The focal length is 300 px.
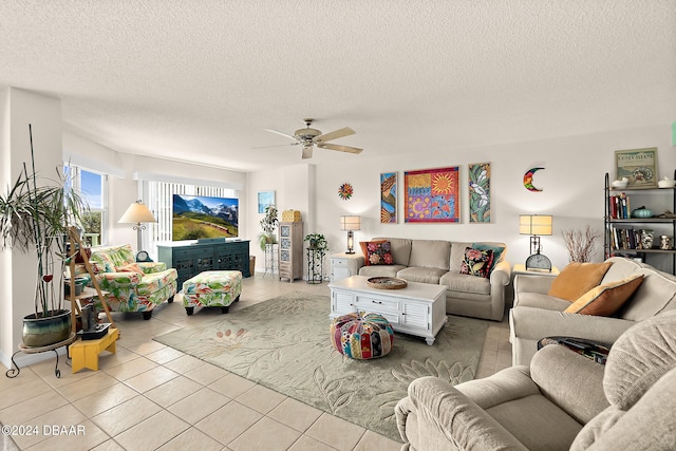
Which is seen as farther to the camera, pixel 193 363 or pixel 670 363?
pixel 193 363

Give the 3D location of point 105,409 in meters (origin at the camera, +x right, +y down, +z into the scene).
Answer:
(-1.52, 1.20, 1.99)

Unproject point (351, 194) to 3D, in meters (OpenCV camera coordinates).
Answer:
(0.25, -0.59, 5.86)

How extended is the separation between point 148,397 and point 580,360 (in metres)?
2.59

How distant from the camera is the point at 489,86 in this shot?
2.57 metres

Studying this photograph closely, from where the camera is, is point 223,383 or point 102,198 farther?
point 102,198

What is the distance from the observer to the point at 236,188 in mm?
6895

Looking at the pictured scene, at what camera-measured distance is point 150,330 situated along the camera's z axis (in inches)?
133

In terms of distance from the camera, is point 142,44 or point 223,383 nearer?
point 142,44

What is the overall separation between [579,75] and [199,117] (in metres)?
3.54

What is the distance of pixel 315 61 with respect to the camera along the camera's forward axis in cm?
217

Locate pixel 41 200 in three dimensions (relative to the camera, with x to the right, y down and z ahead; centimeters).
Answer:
(-242, -21, 248)

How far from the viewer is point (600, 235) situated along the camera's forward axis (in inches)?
156

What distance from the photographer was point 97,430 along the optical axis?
1795 millimetres

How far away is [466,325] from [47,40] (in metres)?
4.30

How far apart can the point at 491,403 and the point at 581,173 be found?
4048 millimetres

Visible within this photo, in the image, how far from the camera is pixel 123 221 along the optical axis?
174 inches

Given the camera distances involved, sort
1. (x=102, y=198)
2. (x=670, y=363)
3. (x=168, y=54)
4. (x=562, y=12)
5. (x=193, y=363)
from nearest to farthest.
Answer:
(x=670, y=363)
(x=562, y=12)
(x=168, y=54)
(x=193, y=363)
(x=102, y=198)

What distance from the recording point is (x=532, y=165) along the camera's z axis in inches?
170

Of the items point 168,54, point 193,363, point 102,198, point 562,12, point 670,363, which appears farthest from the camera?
point 102,198

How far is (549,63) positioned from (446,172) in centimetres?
277

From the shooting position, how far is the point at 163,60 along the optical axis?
214 centimetres

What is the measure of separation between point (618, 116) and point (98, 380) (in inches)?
218
